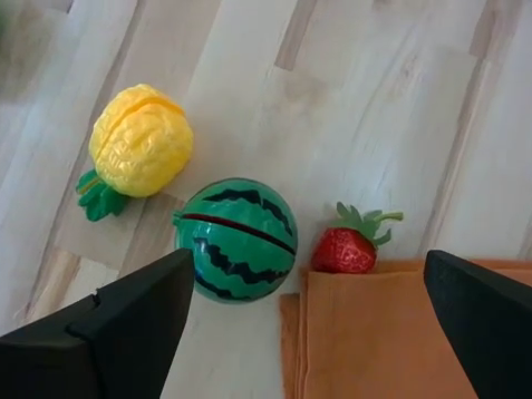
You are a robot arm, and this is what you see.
(1) To push the yellow fruit at (x=139, y=139) off the farther of the photo's left and right edges, which side of it do I poke, right or left?
a. right
b. left
Solution: b
(2) From which side should air be blown at the strawberry at (x=348, y=249) to move it toward the photo's middle, right or left?
a. left
b. right
Solution: b
(3) Suppose the gripper picks items starting from the bottom of the frame and working up. Which of the toy watermelon or the yellow fruit at (x=139, y=139) does it pick first?
a. the yellow fruit
b. the toy watermelon
Solution: b
(4) Sweeping upward from the bottom border of the picture, would the strawberry at (x=348, y=249) be reached before the yellow fruit at (x=139, y=139)?
a. yes
b. no
Solution: a
(5) A horizontal scan of the image sees the yellow fruit at (x=139, y=139) before the strawberry at (x=348, y=249). At which edge, right or left, does the scan finish?
a. left
b. right
Solution: b
